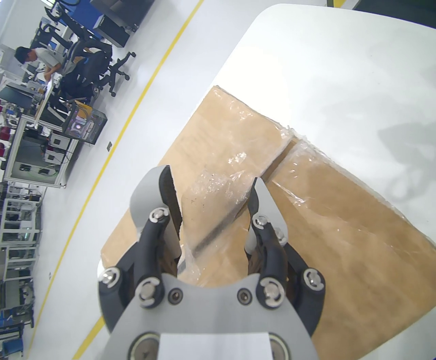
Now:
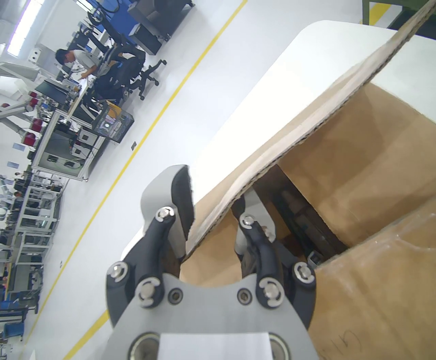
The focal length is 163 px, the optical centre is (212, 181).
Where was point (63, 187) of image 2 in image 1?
[42, 195]
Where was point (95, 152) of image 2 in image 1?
[70, 156]
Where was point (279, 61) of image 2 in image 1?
[236, 51]
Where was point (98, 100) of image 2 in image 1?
[67, 99]
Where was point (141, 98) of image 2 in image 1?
[112, 94]
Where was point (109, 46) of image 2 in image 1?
[73, 41]
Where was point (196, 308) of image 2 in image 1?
on the gripper
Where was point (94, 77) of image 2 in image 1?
[60, 76]
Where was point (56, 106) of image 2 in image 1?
[21, 111]
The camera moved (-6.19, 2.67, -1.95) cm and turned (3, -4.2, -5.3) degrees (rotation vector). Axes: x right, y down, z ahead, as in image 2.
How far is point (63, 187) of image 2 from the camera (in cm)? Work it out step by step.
Match in image 1: (42, 195)
Lens distortion: too large to triangulate
Depth by eye ≈ 414.8 cm
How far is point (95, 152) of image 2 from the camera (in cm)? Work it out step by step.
Match in image 1: (70, 156)
Lens distortion: too large to triangulate
Depth by eye ≈ 284.1 cm
